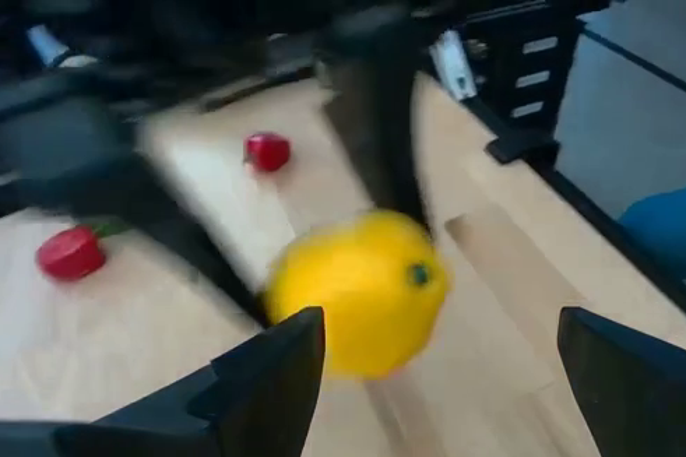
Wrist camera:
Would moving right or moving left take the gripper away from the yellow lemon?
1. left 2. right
2. right
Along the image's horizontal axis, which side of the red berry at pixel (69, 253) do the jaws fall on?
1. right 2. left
1. right
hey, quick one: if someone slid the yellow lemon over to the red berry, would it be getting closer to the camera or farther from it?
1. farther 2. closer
1. farther
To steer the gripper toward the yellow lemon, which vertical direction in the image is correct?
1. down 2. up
2. up
